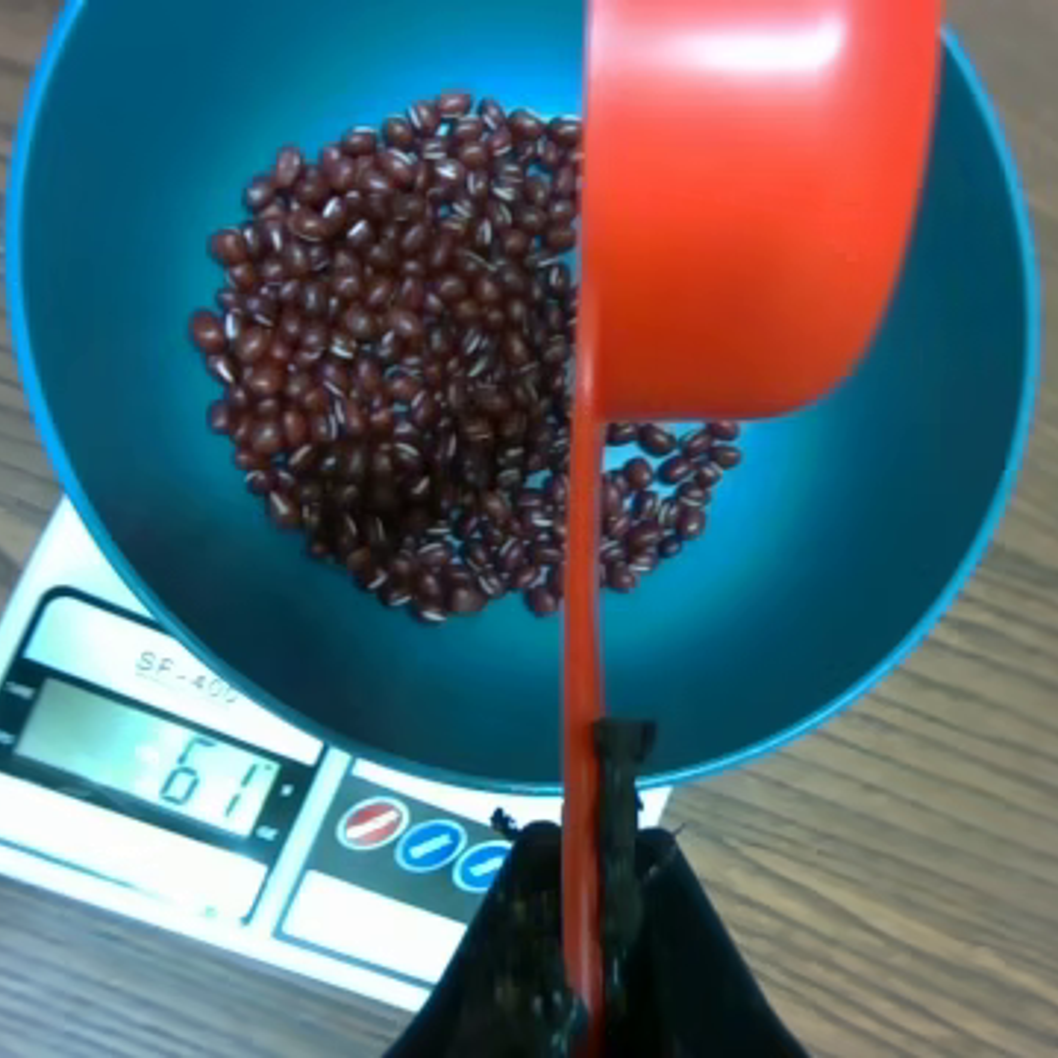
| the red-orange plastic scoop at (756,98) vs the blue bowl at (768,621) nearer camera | the red-orange plastic scoop |
